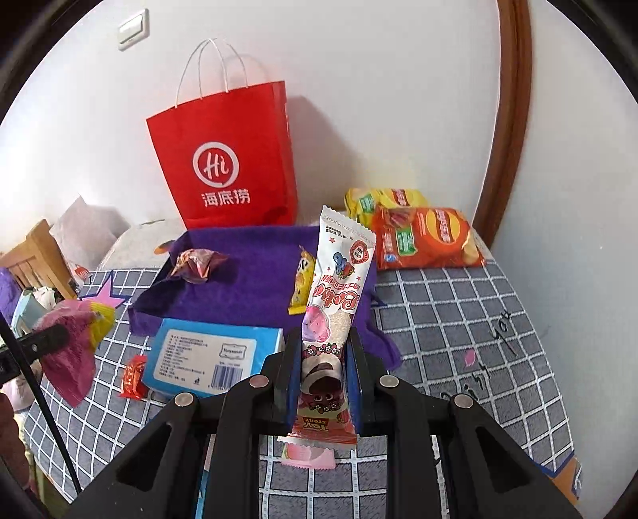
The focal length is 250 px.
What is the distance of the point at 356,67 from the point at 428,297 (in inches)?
16.40

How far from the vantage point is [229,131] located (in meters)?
0.301

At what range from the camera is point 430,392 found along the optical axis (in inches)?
9.06

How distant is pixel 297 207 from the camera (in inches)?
19.65

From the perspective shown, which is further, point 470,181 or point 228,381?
point 470,181

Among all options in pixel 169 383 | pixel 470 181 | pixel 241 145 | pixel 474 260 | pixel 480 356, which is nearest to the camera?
pixel 169 383

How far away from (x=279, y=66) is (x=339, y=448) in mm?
514

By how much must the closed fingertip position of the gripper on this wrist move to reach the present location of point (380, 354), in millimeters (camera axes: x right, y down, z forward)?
(62, 57, 132)

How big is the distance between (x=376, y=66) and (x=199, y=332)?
504mm

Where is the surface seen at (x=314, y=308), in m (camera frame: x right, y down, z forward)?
(-0.005, 0.017, 0.114)

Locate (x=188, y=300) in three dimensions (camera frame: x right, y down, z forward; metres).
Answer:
(-0.209, 0.044, 0.334)

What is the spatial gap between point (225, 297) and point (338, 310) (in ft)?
0.903

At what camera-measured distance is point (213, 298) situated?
13.33 inches

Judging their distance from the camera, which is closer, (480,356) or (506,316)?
(480,356)

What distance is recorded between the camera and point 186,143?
0.306m

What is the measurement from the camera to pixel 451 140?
0.422 m

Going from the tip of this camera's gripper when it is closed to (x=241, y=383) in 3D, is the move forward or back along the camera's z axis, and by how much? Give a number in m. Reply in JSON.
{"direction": "back", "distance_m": 0.055}

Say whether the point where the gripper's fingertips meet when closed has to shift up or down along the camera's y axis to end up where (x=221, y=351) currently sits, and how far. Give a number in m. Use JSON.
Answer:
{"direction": "down", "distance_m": 0.042}

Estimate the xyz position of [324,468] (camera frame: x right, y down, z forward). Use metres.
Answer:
(0.000, 0.189, 0.181)

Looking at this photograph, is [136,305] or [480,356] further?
[136,305]

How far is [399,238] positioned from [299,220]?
0.704 ft

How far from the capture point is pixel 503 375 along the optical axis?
0.747 feet

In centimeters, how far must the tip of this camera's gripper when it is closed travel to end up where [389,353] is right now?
16.3

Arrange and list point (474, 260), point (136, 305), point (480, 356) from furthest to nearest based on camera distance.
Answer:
point (474, 260) → point (136, 305) → point (480, 356)

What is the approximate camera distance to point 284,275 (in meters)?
0.368

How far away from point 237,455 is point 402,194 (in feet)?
1.543

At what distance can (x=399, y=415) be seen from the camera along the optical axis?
0.198 feet
